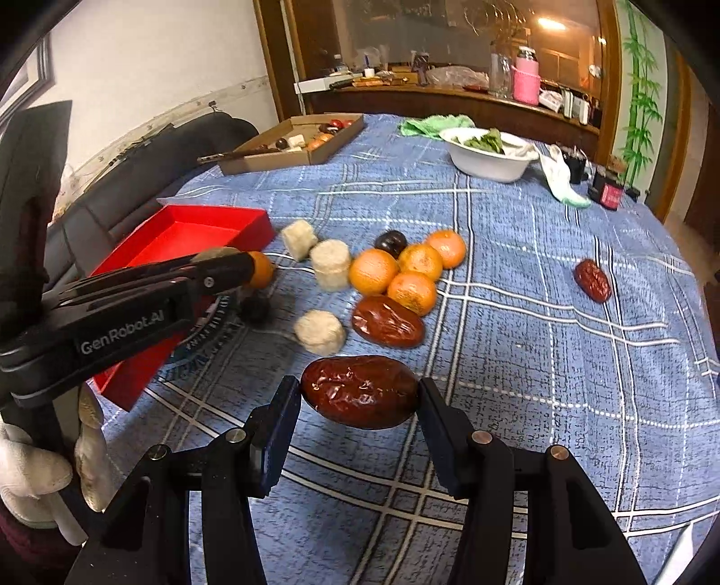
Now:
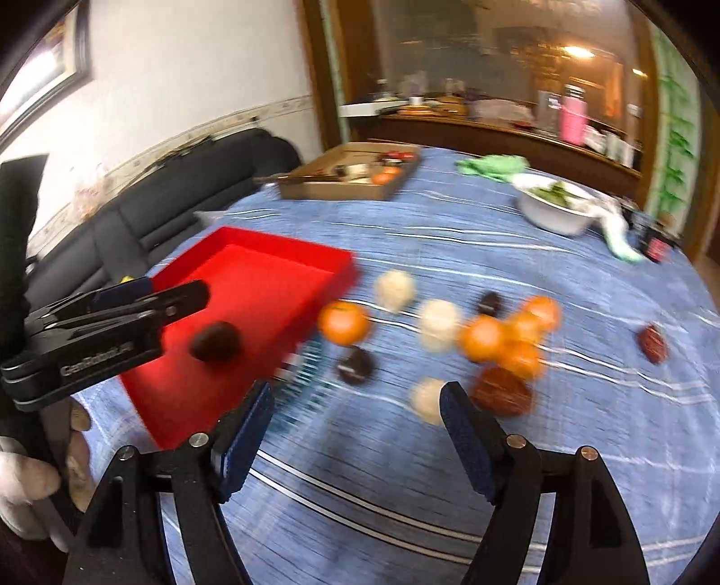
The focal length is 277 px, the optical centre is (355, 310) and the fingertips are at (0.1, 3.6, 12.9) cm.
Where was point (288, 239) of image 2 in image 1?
[216, 207]
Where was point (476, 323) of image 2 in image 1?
[361, 256]
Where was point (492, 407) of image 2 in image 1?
[373, 335]
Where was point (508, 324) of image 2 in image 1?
[403, 258]
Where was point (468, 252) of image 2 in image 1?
[382, 201]
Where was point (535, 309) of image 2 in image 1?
[436, 243]
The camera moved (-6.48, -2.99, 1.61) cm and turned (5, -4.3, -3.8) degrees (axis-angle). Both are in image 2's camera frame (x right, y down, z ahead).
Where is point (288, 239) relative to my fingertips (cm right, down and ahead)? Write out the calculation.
Same point in image 1: (216, 207)
Lens distortion: too large to triangulate
Estimated depth ≈ 29.5 cm
Right of the camera ≈ -7.5 cm
Down from the camera ≈ -7.9 cm
From the fingertips = (right, down, depth) - fingertips = (-7.5, -7.9, 29.5) - (0.1, 3.6, 12.9) = (-7.6, -11.5, 16.6) cm
Would closing now pinch that exact spot? no
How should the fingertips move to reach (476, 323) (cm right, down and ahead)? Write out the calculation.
Same point in image 1: (361, 256)
Lens distortion: too large to triangulate
Estimated depth ≈ 18.4 cm
Right of the camera ≈ 8.6 cm
Down from the camera ≈ 0.9 cm
From the fingertips = (right, down, depth) - fingertips = (8.6, 0.9, 18.4) - (0.1, 3.6, 12.9) = (8.5, -2.7, 5.5) cm
Would closing now pinch that exact spot? no
